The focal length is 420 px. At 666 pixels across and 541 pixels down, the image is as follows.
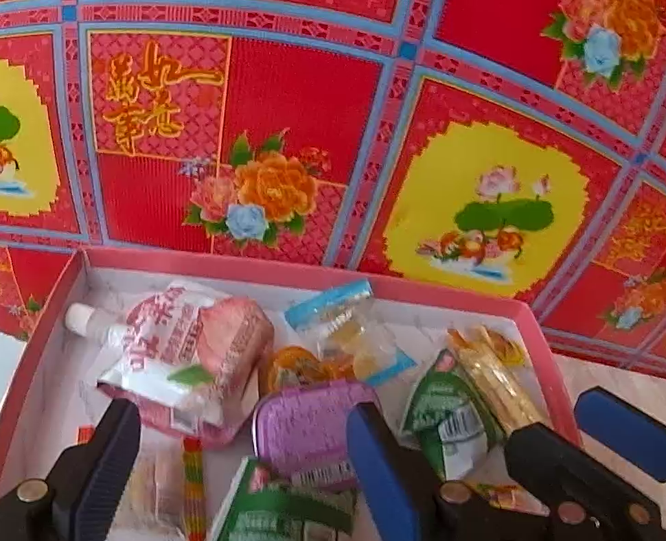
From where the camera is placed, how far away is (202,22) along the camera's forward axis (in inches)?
5.76

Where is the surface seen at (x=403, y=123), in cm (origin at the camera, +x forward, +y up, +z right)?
(18.4, 6.7, 3.4)

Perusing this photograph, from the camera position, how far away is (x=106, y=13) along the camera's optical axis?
0.136 metres

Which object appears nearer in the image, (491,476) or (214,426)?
(214,426)

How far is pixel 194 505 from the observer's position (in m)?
0.140

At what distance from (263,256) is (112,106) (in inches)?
4.63

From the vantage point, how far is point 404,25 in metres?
0.152

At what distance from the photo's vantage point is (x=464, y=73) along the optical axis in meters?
0.166

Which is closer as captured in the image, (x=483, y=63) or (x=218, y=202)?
(x=483, y=63)

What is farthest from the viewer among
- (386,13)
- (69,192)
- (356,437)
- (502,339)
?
(502,339)

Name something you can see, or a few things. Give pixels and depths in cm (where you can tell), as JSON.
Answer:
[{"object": "purple tin", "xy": [307, 428], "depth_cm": 16.2}, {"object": "pink spouted pouch", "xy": [190, 353], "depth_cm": 16.9}, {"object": "clear candy bag", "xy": [348, 325]}, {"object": "shallow pink-rimmed box", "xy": [32, 373], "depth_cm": 14.6}]

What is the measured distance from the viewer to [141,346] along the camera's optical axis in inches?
6.37

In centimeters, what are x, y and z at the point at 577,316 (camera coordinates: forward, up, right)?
(27.1, -2.9, 18.2)

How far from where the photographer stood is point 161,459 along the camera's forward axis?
140 millimetres

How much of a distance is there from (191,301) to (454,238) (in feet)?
0.473

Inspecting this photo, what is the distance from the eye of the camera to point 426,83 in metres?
0.170

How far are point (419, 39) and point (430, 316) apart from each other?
0.532 feet

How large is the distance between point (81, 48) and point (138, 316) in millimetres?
131
